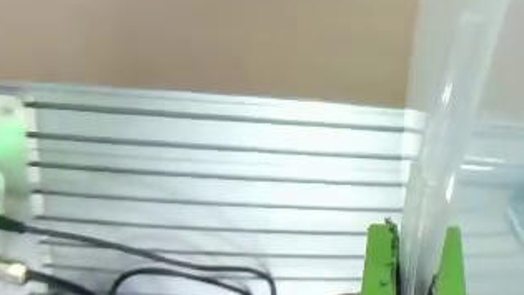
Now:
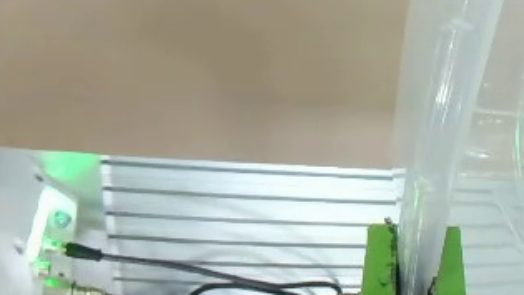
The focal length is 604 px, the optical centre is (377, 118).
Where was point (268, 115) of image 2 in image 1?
[155, 39]
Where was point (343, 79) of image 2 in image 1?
[225, 0]
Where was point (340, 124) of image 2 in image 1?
[226, 49]
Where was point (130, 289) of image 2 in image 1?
[60, 275]
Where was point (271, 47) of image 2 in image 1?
out of view
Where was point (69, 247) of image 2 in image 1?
out of view
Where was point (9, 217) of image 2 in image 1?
out of view
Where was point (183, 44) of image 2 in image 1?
out of view
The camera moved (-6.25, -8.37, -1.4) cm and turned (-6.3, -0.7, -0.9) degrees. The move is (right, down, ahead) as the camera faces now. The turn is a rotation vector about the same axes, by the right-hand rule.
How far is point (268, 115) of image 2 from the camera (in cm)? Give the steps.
Same point in image 1: (155, 39)
Lens distortion: too large to triangulate
Depth by eye ≈ 34.4 cm
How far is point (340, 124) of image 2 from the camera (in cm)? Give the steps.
Same point in image 1: (226, 49)
Lens distortion: small
Without the rotation = (226, 49) rotated by (6.3, 0.7, 0.9) degrees = (233, -21)
Disparity in y = -21 - 124 = -145 px
Pixels from centre = -21 - 118 = -139 px
Depth = (focal length · move down - pixels from centre · move ahead) / disparity = (604 · (-8.37) - (-139) · (-1.4)) / (-145) = (-5055.48 - 194.6) / (-145) = -5250.08 / (-145) = 36.2 cm
